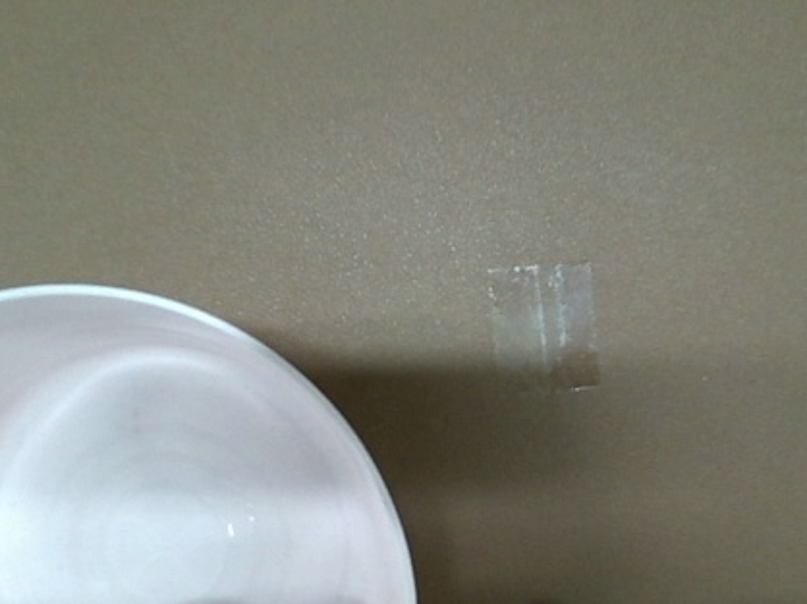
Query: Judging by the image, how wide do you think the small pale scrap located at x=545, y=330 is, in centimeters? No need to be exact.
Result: Somewhere near 2 cm.
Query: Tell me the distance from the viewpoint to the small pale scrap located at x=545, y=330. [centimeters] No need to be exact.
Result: The depth is 17 cm.
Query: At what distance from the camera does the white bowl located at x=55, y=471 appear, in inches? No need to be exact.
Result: 7 in or so.
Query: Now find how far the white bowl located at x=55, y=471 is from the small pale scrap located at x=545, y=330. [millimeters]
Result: Looks like 116 mm.
